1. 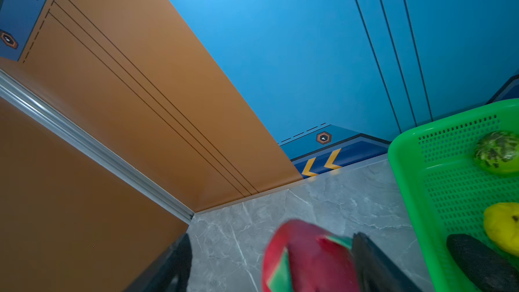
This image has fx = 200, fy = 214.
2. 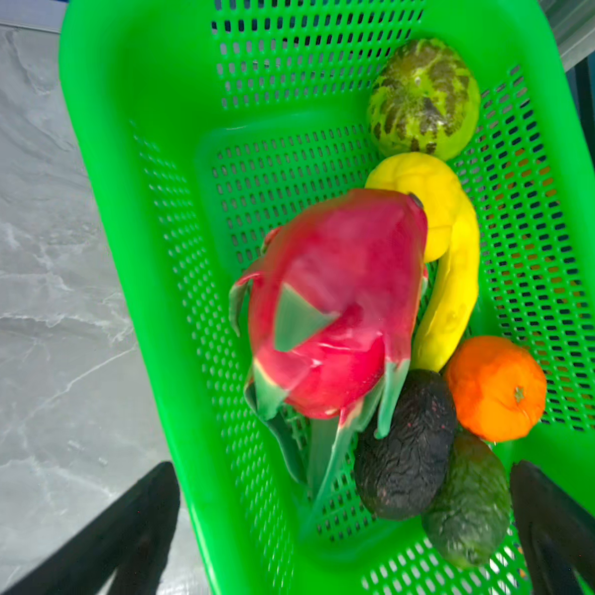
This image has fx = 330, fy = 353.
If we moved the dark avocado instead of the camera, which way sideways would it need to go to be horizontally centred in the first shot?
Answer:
Left
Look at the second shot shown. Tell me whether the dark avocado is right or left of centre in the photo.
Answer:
Right
